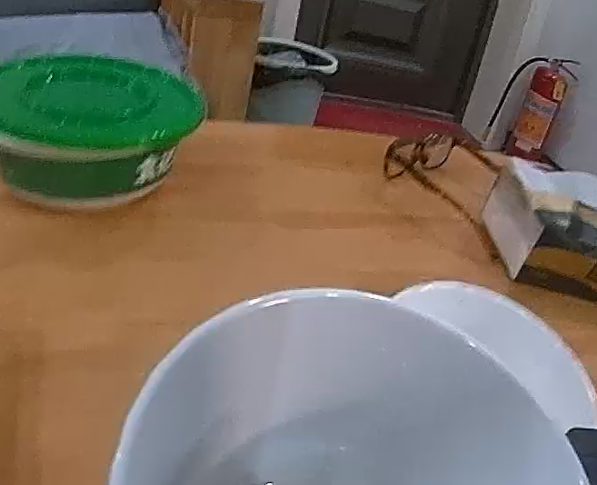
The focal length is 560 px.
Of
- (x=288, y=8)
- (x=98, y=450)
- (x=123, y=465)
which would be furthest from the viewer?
(x=288, y=8)

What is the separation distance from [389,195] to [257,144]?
0.138 metres

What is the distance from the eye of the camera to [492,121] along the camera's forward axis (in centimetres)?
224.2

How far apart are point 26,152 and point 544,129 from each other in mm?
2094

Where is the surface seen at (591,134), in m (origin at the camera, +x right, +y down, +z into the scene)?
(1.143, -0.467, 1.929)

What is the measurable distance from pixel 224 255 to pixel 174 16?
97.8 centimetres

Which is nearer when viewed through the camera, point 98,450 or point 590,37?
point 98,450

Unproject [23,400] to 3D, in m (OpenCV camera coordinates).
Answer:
(-0.139, 0.077, 0.248)

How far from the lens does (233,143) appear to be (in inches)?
21.44

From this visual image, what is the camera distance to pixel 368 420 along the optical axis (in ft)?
0.494

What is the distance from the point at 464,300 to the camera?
0.935 feet

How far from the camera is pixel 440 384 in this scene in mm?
146

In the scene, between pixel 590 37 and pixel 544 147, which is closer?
pixel 590 37

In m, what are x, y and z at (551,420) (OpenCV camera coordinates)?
(0.070, 0.042, 0.133)

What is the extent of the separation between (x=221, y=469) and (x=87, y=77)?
1.260 ft

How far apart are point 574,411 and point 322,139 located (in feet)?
1.388

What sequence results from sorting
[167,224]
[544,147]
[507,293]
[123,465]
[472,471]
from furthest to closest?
[544,147], [507,293], [167,224], [472,471], [123,465]

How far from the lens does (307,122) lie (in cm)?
156.8

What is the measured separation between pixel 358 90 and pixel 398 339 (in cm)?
220.9

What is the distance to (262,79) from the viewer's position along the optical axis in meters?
1.447

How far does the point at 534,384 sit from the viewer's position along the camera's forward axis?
262 millimetres

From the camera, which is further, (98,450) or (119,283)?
(119,283)

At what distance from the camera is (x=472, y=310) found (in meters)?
0.284
